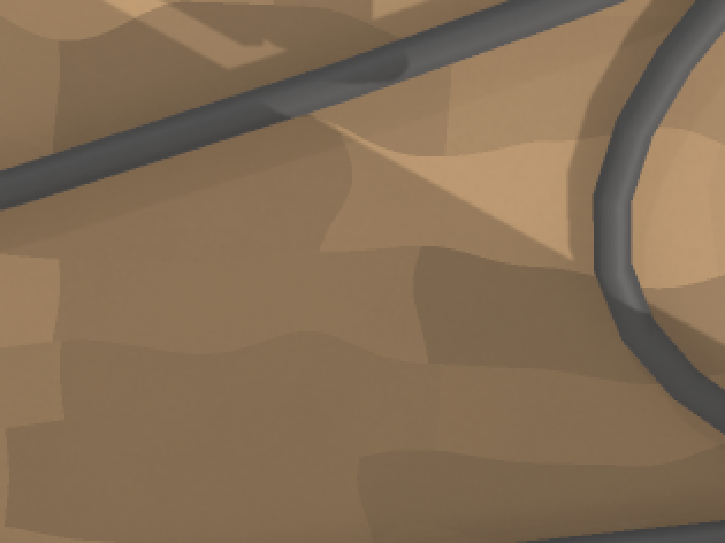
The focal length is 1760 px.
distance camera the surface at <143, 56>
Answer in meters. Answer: 0.176 m.
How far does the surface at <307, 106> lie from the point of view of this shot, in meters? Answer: 0.173 m.
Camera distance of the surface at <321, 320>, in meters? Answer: 0.188 m.
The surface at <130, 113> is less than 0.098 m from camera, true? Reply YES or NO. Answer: NO.
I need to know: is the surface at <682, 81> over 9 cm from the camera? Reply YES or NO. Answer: YES.
